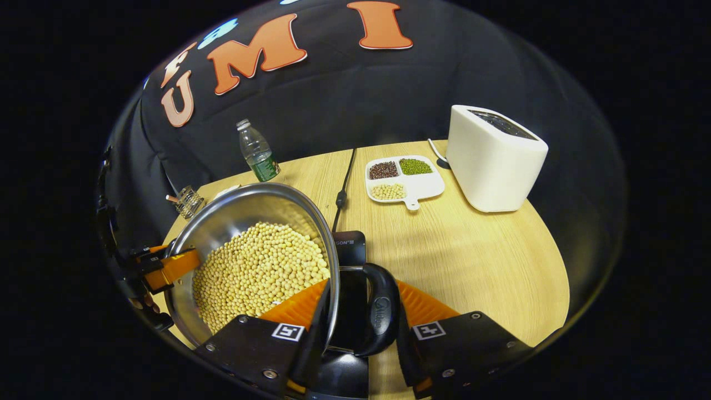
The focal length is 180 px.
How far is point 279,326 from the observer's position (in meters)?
0.069

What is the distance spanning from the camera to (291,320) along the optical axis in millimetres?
82

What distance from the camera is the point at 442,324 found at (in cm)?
6.5

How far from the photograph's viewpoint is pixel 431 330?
0.063m

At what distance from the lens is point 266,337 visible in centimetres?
5.9

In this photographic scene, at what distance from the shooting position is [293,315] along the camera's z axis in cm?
8.7

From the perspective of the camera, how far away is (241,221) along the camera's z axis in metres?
0.229

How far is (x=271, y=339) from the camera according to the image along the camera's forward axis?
0.191 ft

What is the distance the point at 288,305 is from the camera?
0.096 m
